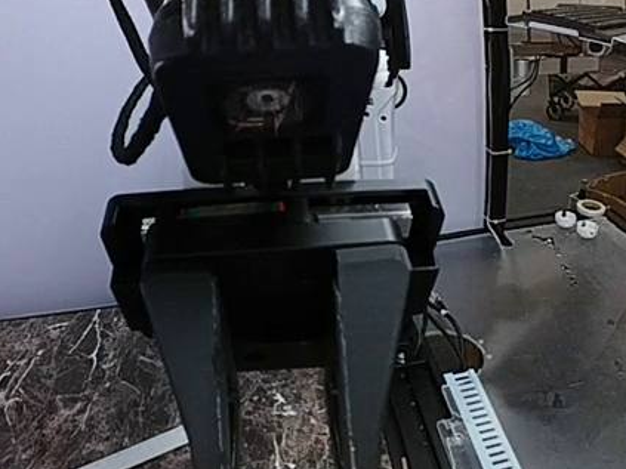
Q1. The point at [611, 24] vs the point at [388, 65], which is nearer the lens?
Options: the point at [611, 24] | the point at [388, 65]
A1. the point at [388, 65]

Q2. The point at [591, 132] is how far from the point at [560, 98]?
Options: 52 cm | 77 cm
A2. 77 cm

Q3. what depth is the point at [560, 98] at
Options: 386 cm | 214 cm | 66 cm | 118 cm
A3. 386 cm

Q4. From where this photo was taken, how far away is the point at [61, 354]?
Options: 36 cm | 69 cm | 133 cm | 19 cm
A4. 69 cm

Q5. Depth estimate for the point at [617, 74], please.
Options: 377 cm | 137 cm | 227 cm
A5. 377 cm

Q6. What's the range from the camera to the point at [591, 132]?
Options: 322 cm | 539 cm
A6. 322 cm

